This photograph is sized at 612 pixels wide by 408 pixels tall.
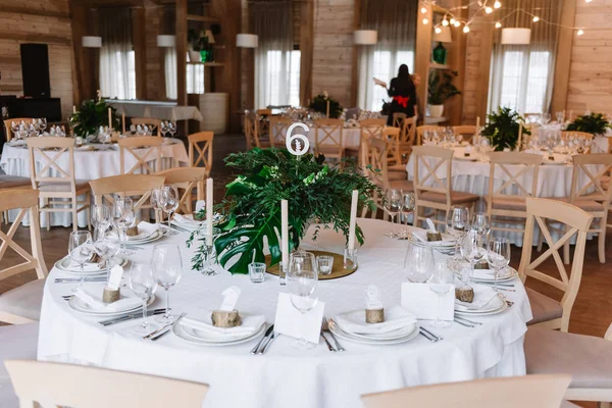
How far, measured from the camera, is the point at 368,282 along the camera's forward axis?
98.3 inches

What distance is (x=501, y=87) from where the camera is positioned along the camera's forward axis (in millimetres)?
12922

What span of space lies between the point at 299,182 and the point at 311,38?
11.8 metres

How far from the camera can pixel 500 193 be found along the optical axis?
19.0 feet

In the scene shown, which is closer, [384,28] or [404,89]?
[404,89]

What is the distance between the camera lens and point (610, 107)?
37.2ft

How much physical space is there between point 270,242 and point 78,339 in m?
0.83

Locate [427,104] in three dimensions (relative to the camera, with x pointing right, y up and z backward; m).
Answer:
(2.32, 1.89, -11.95)

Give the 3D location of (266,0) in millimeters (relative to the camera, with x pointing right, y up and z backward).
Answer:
(-1010, 5232, -16156)

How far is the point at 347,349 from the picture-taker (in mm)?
1888

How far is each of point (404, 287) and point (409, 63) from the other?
13.1 meters

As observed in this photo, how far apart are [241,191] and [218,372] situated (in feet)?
3.02

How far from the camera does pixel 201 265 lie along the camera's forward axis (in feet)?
8.53

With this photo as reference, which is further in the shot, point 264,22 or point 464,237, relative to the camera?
point 264,22

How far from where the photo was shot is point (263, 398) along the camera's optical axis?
1.80 m

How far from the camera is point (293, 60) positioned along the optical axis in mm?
16500

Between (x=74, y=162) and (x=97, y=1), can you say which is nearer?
(x=74, y=162)

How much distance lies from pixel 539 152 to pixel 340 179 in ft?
15.1

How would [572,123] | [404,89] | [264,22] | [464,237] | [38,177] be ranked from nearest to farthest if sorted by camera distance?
[464,237] → [38,177] → [572,123] → [404,89] → [264,22]

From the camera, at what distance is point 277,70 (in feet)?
54.6

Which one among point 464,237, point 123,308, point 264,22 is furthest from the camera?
point 264,22

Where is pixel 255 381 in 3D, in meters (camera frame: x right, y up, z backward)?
(-0.14, -0.51, -1.80)

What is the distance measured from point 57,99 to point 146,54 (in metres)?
4.17
